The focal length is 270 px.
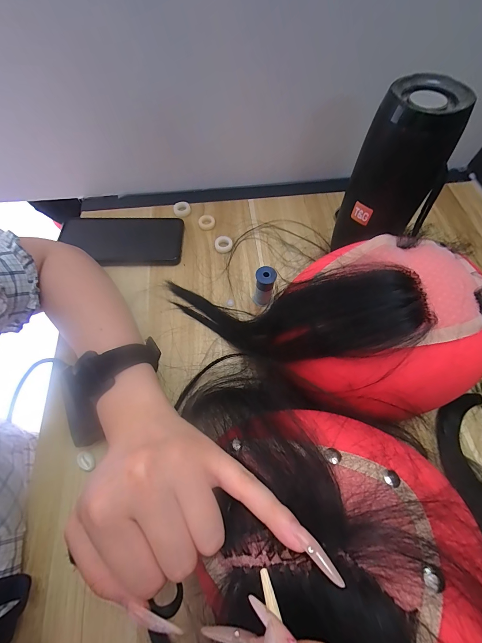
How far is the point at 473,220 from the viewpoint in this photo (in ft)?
1.281

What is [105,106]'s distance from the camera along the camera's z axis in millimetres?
193

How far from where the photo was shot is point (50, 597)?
8.35 inches

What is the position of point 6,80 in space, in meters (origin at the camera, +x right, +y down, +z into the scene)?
(-0.156, -0.160, 0.181)

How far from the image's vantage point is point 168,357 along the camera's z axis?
0.976 feet

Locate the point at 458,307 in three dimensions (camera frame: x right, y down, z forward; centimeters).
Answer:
(15.1, -1.0, 19.0)

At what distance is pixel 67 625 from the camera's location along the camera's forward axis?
0.206 m

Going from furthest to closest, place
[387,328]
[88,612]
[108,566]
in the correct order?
[88,612] > [387,328] > [108,566]

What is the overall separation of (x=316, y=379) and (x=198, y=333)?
0.489 feet

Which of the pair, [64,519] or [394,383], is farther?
[64,519]

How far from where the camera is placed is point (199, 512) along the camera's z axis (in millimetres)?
139

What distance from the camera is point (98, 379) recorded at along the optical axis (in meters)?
0.212

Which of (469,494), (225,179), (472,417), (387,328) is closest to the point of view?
(387,328)

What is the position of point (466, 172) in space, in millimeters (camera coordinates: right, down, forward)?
(354, -234, 428)

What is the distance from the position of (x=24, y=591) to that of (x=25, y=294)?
0.225m

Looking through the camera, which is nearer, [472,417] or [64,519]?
[64,519]

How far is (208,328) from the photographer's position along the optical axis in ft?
1.030

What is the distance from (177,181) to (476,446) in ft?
1.513

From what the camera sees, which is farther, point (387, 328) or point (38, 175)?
point (38, 175)

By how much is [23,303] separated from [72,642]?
26.3 centimetres

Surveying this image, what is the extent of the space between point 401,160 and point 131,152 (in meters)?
0.257

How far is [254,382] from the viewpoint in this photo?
248 millimetres

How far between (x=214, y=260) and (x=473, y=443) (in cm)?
33.7
